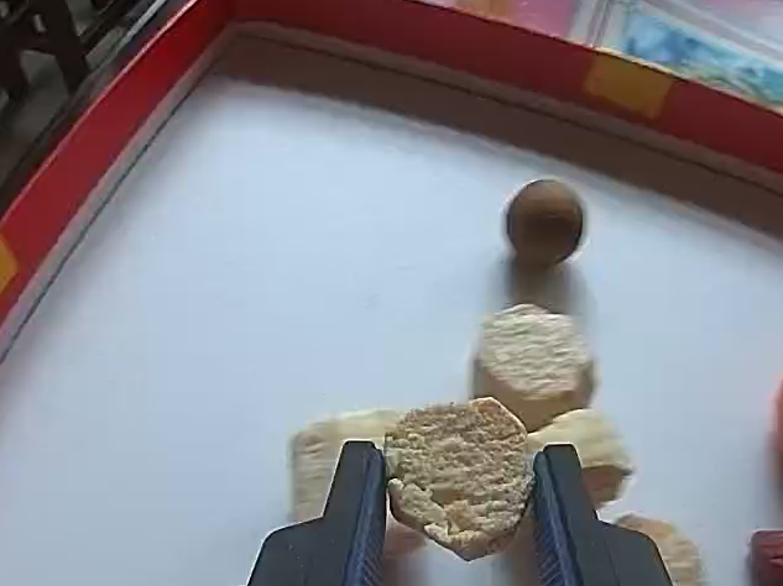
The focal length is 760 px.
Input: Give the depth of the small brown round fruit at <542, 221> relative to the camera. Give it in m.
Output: About 0.187 m from the camera.
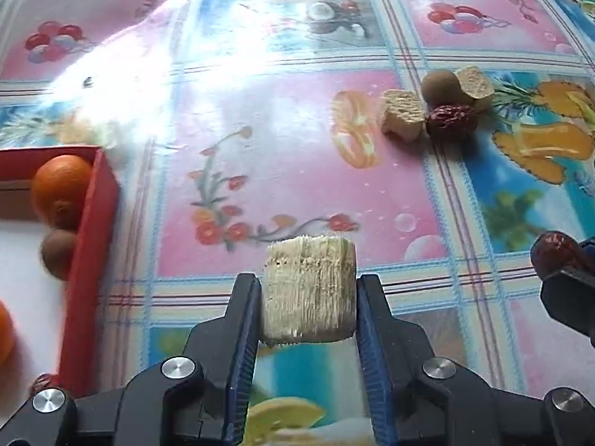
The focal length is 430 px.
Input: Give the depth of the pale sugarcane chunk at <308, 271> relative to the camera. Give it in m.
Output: About 0.110 m from the camera.
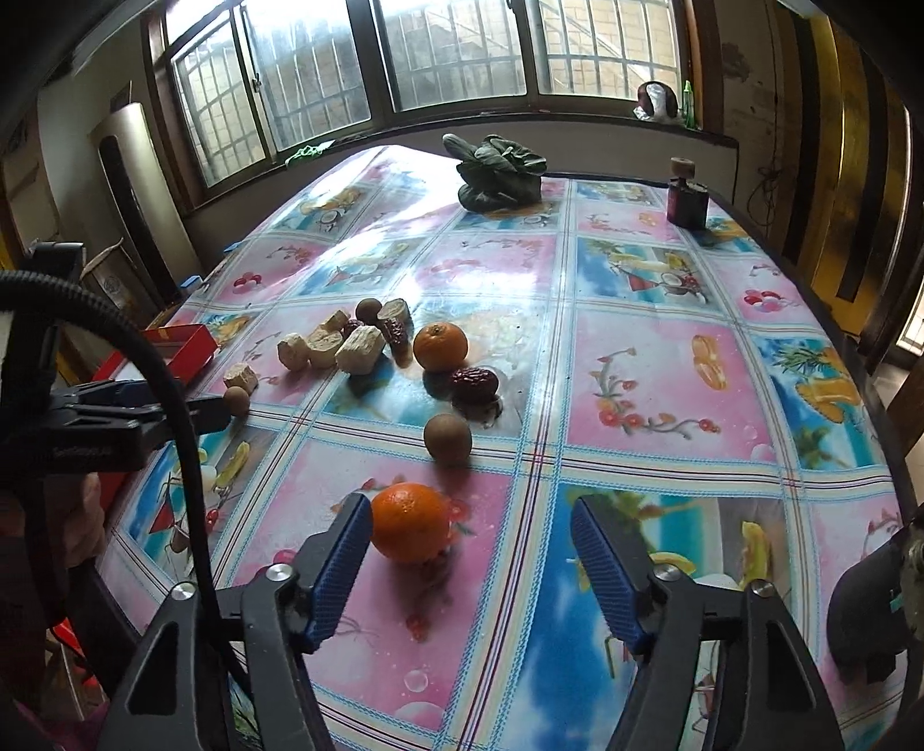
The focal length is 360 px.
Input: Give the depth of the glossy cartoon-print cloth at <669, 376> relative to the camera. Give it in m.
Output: About 0.195 m from the camera.
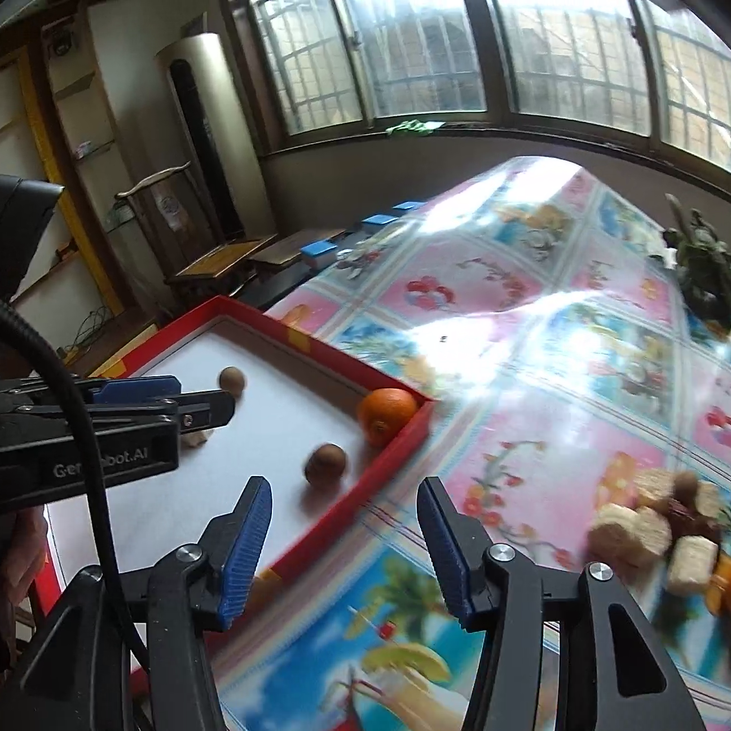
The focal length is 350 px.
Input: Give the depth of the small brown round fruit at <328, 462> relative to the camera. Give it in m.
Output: About 0.185 m from the camera.
